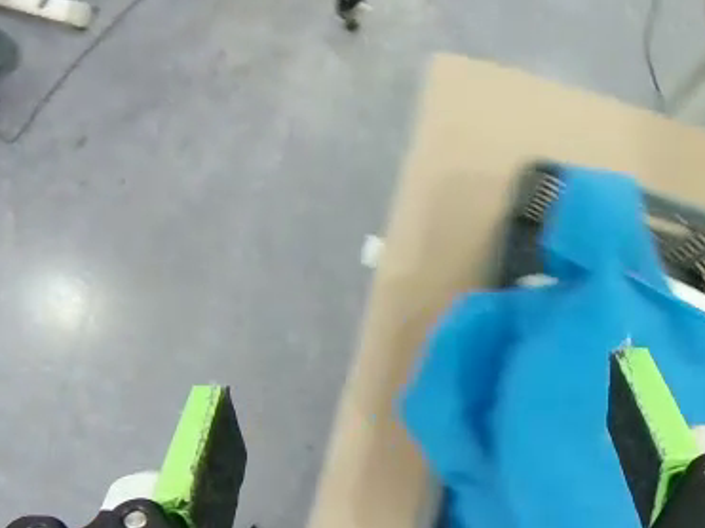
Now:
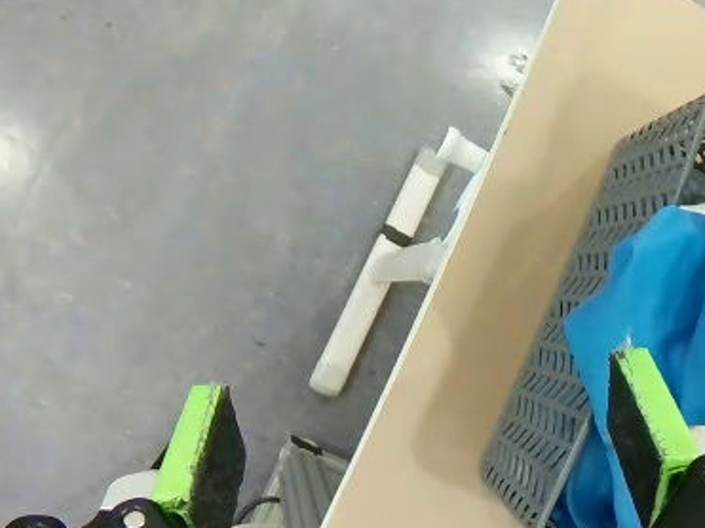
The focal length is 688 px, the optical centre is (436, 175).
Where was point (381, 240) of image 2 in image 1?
hidden
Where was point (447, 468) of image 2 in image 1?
[385, 526]
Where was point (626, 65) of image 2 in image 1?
[489, 157]
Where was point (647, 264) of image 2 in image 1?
[442, 347]
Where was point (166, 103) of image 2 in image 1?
[186, 243]
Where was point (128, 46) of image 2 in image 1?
[143, 198]
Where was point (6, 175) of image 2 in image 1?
[57, 330]
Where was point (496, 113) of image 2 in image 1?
hidden
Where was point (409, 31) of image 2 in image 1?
[393, 132]
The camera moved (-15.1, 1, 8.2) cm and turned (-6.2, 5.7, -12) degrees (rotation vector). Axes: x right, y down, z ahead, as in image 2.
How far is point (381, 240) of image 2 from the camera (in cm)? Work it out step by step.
Same point in image 1: hidden, so can't triangulate
Depth ≈ 128.5 cm
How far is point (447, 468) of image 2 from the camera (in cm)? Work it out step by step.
Same point in image 1: (385, 526)
Lens distortion: too large to triangulate
Depth ≈ 43.8 cm
